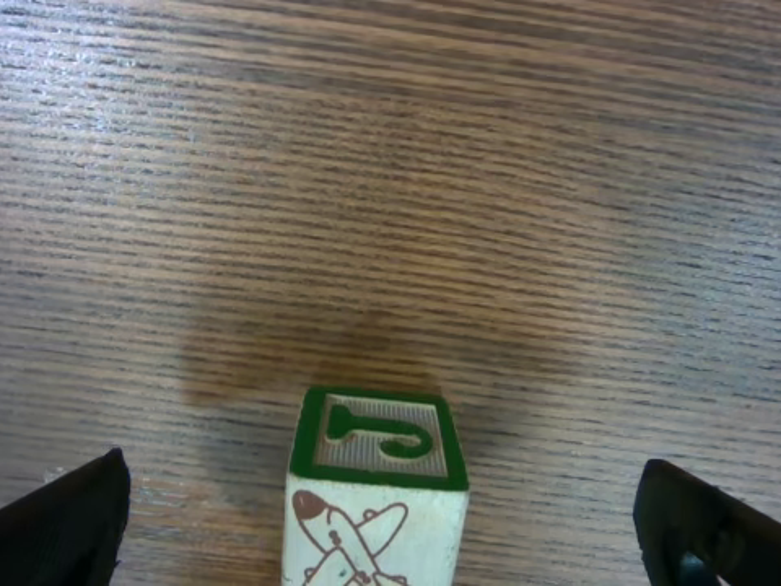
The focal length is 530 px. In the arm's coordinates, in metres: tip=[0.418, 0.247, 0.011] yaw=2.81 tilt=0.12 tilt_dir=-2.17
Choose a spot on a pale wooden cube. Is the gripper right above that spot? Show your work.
Pale wooden cube: at (378, 471)
Spot straight below the gripper: (381, 485)
Gap right in the picture ≈ -0.001 m
Gap up in the picture ≈ 0.008 m
Picture right, in the arm's axes = (cos(yaw), sin(yaw)) = (cos(2.81), sin(2.81)) = (-0.946, 0.326)
Picture up, in the arm's axes = (-sin(yaw), cos(yaw)) = (-0.326, -0.946)
Move = gap right × picture right + gap up × picture up = -0.001 × (-0.946, 0.326) + 0.008 × (-0.326, -0.946) = (-0.002, -0.008) m
Goal = tip + move = (0.418, 0.247) + (-0.002, -0.008) = (0.416, 0.239) m
Distance to move = √((-0.002)² + (-0.008)²) = 0.008 m
Lined up (within 0.02 m)? 0.008 < 0.02, so yes
